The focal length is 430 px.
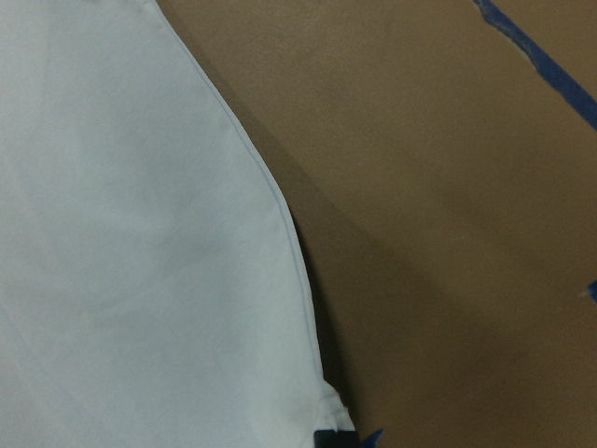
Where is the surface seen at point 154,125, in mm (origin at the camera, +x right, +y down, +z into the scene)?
(-92, -62, 274)

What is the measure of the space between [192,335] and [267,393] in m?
0.054

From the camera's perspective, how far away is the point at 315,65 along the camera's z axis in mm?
255

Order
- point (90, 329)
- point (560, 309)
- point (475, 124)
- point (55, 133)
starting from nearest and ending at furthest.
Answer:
point (560, 309), point (475, 124), point (90, 329), point (55, 133)

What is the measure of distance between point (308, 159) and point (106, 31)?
175mm

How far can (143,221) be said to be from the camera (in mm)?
263

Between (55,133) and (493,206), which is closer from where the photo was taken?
(493,206)

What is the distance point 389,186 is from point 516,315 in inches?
3.49

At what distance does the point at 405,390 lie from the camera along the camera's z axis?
21.4 centimetres

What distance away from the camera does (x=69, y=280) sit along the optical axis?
10.51 inches

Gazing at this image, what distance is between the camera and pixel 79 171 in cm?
28.0

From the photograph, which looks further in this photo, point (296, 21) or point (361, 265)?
point (296, 21)

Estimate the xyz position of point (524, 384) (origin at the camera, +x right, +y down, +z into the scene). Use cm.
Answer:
(10.6, 7.6, 20.2)

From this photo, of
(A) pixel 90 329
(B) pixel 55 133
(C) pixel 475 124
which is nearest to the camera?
(C) pixel 475 124

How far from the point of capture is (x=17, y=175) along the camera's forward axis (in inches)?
11.50

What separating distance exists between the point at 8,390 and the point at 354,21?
308mm

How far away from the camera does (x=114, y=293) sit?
10.18 inches

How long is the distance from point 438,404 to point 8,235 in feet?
0.924

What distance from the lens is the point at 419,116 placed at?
9.28 inches

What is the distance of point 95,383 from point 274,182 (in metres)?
0.157

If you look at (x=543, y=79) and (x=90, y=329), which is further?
(x=90, y=329)

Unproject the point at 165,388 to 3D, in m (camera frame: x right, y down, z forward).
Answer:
(-0.075, 0.093, 0.242)

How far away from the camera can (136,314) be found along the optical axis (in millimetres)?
253
